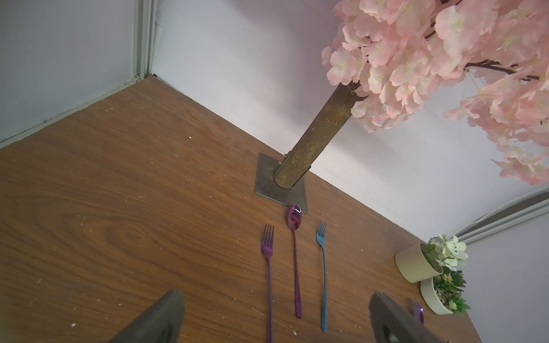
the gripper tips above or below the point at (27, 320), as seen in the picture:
Above.
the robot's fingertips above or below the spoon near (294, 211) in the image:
Below.
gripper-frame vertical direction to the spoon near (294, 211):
Down.
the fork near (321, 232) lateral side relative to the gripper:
Right.
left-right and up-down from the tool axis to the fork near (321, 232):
12 centimetres to the right / 23 centimetres down.
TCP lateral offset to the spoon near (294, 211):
5 centimetres to the right.
